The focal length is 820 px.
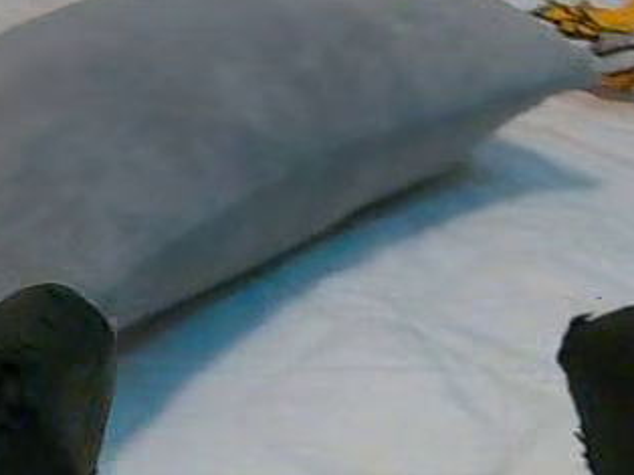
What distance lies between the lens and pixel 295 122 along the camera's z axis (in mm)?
386

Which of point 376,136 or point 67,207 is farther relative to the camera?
point 376,136

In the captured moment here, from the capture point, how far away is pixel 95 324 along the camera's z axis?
99mm

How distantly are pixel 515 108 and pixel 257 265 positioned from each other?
18.3 centimetres

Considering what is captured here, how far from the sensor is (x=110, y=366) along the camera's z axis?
0.101 m

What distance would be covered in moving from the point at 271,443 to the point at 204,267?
3.33 inches

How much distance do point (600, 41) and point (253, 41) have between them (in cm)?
36.4

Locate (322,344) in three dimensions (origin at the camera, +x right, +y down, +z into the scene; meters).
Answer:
(0.002, 0.053, 0.403)

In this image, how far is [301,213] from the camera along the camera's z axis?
0.407m

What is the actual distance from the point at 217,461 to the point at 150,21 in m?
0.219

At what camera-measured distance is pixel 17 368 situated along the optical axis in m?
0.078

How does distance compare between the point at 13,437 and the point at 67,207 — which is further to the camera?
the point at 67,207

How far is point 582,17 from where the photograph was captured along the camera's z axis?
27.46 inches

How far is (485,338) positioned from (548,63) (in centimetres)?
18.4

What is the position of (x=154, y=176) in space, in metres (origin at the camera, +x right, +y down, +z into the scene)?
(-0.068, -0.025, 0.340)

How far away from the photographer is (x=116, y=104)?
35.4 cm

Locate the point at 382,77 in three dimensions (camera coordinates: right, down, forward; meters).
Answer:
(0.033, -0.082, 0.428)

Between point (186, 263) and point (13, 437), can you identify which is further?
point (186, 263)

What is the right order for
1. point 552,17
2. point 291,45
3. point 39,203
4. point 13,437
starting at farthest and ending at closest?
point 552,17, point 291,45, point 39,203, point 13,437

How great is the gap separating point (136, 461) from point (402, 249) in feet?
0.672

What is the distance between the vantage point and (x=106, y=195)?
1.071 ft

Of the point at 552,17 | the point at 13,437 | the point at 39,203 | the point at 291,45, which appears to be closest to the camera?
the point at 13,437

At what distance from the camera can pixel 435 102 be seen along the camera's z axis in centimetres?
44.5
